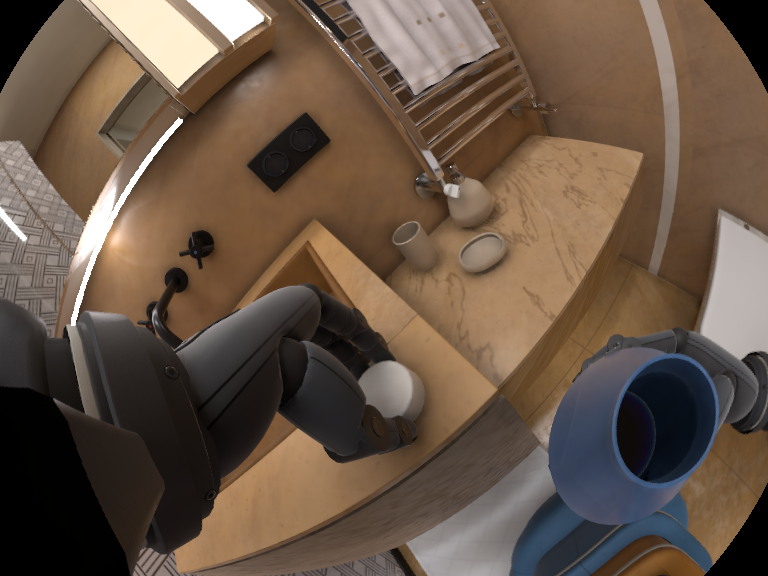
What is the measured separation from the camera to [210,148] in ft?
1.206

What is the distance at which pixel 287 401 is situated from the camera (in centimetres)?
7.8

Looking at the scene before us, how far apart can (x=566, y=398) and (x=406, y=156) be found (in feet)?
1.933

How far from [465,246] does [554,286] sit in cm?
21.6

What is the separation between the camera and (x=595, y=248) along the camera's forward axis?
1.224ft

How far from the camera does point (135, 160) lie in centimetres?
25.4

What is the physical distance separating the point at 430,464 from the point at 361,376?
8.4 cm

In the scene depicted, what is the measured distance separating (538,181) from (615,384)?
0.660 m

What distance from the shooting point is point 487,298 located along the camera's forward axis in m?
0.470

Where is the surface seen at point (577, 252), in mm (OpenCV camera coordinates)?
(368, -68, 396)

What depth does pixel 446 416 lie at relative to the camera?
0.148 metres

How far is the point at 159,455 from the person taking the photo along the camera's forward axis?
1.04 inches

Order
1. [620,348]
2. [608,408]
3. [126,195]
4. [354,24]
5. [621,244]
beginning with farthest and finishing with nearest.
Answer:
[621,244] → [354,24] → [126,195] → [620,348] → [608,408]

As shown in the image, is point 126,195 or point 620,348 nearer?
point 620,348

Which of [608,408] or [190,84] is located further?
[190,84]

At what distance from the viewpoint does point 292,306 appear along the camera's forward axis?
3.95 inches

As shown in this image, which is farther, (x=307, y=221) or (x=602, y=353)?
(x=307, y=221)

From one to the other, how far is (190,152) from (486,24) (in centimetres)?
73.7

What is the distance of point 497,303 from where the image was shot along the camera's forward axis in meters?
0.451

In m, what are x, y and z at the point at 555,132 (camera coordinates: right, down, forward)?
(0.632, -0.573, 0.689)

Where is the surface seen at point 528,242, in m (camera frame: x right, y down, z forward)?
(0.303, -0.095, 0.480)

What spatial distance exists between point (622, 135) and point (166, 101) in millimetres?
1097

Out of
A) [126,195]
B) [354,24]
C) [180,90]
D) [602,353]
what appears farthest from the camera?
[354,24]
